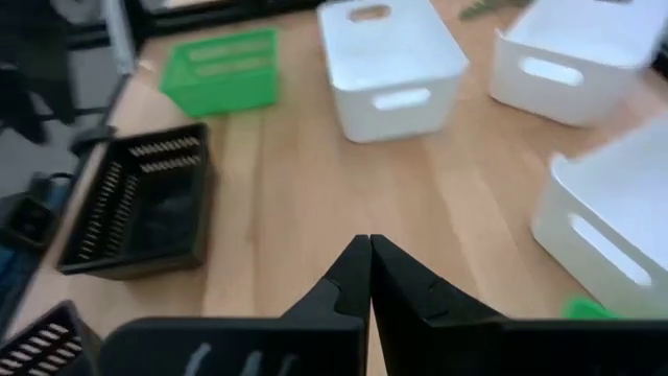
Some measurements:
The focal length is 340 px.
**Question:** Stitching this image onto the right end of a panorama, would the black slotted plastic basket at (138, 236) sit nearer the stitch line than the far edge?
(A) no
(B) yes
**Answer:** B

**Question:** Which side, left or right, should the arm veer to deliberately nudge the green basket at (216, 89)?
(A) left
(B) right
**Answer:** A

